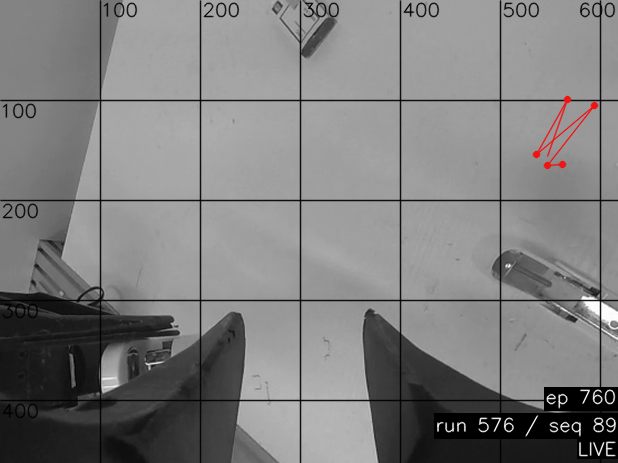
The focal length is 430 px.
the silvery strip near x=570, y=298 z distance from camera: 10 inches
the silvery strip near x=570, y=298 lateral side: Right
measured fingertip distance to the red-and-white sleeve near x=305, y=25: 13 inches
